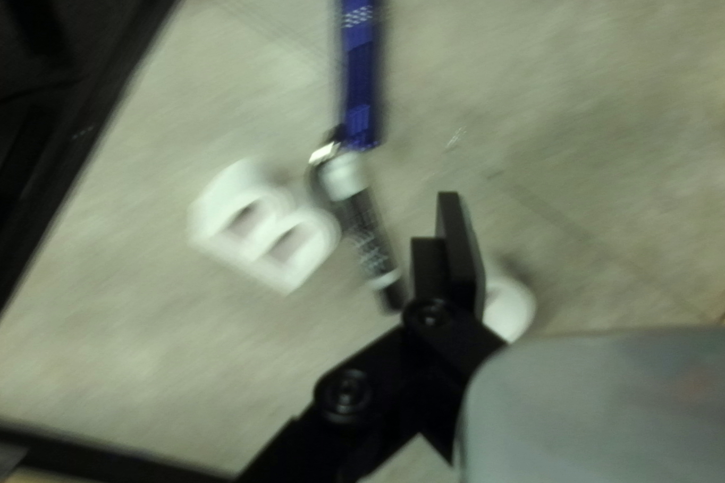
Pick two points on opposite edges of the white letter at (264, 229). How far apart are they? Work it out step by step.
Physical span ≈ 7.8 cm
Edges: (204, 187), (318, 267)
Span in pixels = √((318 - 204)² + (267 - 187)²) = 139 px
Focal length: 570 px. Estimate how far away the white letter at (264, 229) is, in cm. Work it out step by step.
Depth = focal length × physical span / span in pixels = 570 × 7.8 / 139 = 32.0 cm
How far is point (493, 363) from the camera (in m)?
0.081
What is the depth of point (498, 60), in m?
0.337
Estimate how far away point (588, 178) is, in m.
0.396
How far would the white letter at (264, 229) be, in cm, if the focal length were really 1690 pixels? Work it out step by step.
Depth = focal length × physical span / span in pixels = 1690 × 7.8 / 139 = 94.8 cm
